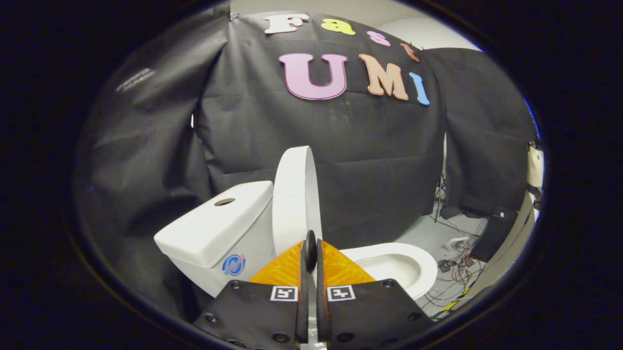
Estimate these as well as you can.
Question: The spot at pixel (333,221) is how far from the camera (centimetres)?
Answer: I'd estimate 76.4 centimetres.

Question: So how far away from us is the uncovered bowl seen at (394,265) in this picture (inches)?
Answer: Close to 16.9 inches.

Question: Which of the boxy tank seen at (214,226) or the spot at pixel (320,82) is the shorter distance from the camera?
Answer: The boxy tank seen at (214,226) is nearer.

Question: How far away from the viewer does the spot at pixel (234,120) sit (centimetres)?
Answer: It's about 53.5 centimetres away.

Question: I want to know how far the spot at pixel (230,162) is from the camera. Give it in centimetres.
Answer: It's about 55.7 centimetres away.

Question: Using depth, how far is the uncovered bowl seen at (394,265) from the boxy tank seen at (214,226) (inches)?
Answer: Estimated: 21.7 inches.

